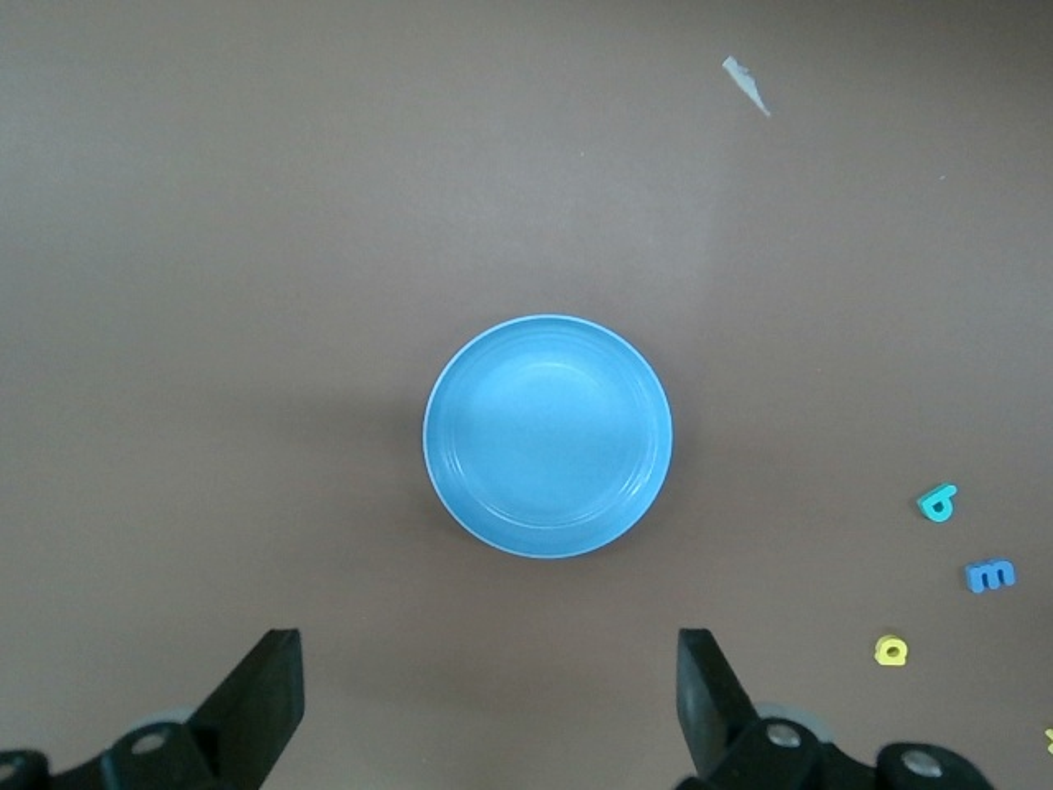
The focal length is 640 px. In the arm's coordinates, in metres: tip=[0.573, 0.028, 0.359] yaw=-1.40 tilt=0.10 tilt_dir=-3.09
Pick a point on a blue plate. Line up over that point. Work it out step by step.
Blue plate: pixel (547, 418)
Where the gripper would land: (523, 398)
Offset right in the image ≈ 0.018 m
Offset up in the image ≈ -0.018 m
Image right, in the arm's axes = (cos(yaw), sin(yaw)) = (cos(-1.40), sin(-1.40)) = (0.170, -0.985)
Image up, in the arm's axes = (-sin(yaw), cos(yaw)) = (0.985, 0.170)
Move = offset right × image right + offset up × image up = 0.018 × (0.170, -0.985) + (-0.018) × (0.985, 0.170) = (-0.015, -0.021) m
Goal = tip + move = (0.573, 0.028) + (-0.015, -0.021) = (0.558, 0.007) m
Distance to move = √((-0.015)² + (-0.021)²) = 0.026 m
Lined up to begin with (within 0.02 m)? 0.026 ≥ 0.02, so no
